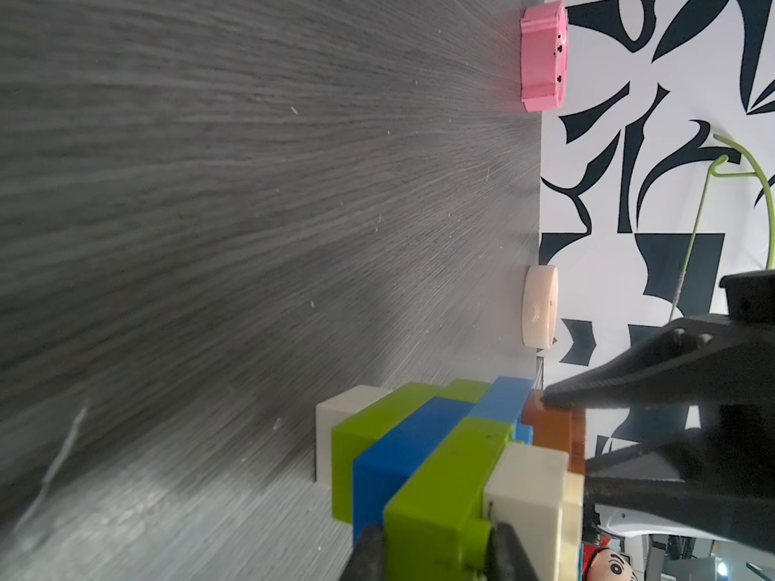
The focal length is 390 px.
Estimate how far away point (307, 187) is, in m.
0.136
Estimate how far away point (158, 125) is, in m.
0.089
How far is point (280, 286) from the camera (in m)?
0.129
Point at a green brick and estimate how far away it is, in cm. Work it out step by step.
Position in the image: (438, 528)
Opposite edges: (385, 528), (486, 543)
Span in pixels = sqrt((486 - 385)^2 + (543 - 528)^2) = 102 px
Actual span ≈ 2.3 cm
Distance = focal length * actual span / span in pixels = 390 * 2.3 / 102 = 8.8 cm
